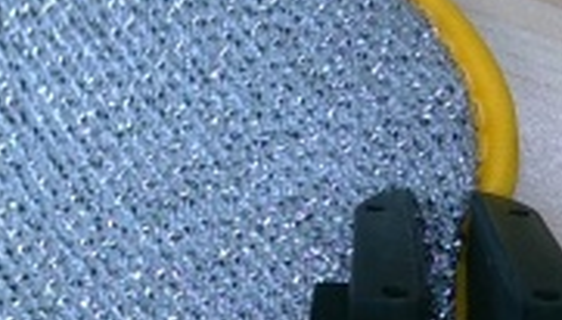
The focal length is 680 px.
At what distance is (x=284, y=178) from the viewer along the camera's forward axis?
10.4 centimetres

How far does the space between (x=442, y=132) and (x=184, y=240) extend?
42 mm

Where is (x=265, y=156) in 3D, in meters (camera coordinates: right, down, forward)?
(-0.002, 0.000, 0.106)

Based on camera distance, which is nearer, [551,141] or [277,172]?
[277,172]

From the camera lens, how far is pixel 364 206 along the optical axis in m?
0.10

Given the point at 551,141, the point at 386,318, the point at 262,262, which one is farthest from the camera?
the point at 551,141

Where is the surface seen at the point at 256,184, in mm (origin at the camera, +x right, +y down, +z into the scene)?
(-3, 4, 104)

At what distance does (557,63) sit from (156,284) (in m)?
0.09

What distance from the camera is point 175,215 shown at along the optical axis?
0.10m

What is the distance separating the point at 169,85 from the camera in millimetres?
111

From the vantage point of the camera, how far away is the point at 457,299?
0.09 m

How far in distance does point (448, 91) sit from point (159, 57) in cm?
4.6

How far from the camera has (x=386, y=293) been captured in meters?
0.08

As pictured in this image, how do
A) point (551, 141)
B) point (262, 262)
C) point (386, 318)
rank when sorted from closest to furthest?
point (386, 318) → point (262, 262) → point (551, 141)

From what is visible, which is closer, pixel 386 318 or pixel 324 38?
pixel 386 318

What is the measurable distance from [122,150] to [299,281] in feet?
0.11

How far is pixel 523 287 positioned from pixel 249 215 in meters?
0.04

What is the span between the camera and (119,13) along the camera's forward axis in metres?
0.12

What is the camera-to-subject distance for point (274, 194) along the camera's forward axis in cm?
10.3

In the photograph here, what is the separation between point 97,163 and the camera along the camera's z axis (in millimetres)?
107

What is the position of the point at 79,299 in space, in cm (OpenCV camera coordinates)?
(-2.9, 2.0, 10.1)

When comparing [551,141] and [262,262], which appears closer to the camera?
[262,262]

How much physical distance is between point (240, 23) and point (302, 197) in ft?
0.10
